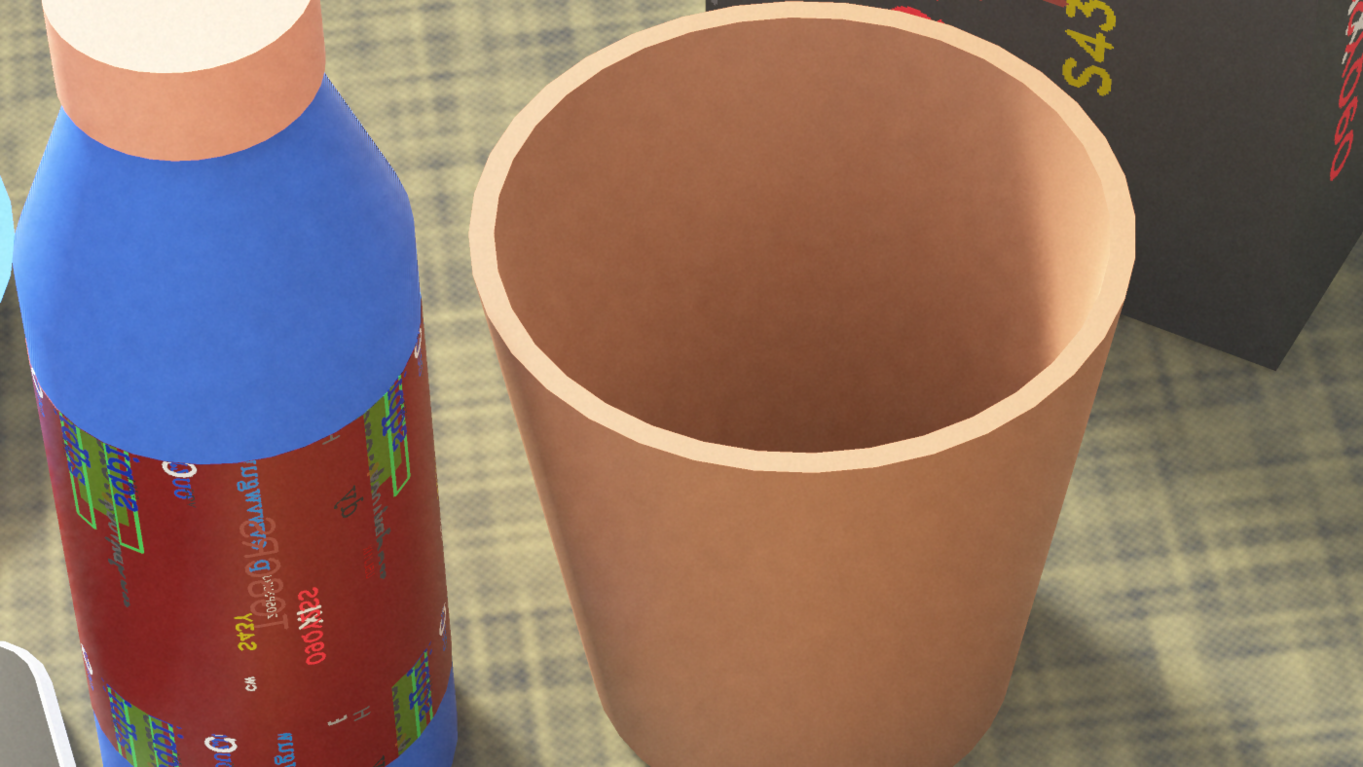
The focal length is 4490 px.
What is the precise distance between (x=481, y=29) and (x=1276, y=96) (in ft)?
0.459

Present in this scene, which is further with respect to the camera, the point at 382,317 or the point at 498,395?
the point at 498,395

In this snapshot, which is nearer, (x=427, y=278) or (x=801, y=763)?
(x=801, y=763)

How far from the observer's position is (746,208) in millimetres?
577

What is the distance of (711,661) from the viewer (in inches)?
21.49

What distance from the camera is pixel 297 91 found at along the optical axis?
48.9cm

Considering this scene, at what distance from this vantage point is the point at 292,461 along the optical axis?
51.4cm

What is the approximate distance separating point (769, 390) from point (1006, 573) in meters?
0.062

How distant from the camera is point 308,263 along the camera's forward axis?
0.500 meters

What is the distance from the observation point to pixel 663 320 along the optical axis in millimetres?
582

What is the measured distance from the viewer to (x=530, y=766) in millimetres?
580

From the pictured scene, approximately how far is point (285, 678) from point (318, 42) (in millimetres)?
88

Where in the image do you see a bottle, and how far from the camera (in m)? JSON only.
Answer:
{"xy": [235, 396], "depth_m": 0.503}

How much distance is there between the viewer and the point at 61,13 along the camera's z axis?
48.5cm

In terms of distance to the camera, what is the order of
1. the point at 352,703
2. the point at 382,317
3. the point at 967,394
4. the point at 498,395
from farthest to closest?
the point at 498,395 > the point at 967,394 > the point at 352,703 > the point at 382,317

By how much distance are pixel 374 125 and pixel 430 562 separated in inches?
5.07

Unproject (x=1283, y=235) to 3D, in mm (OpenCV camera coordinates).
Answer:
(81, -20, 605)

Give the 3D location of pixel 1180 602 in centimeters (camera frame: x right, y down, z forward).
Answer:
(6.6, 2.9, 59.7)
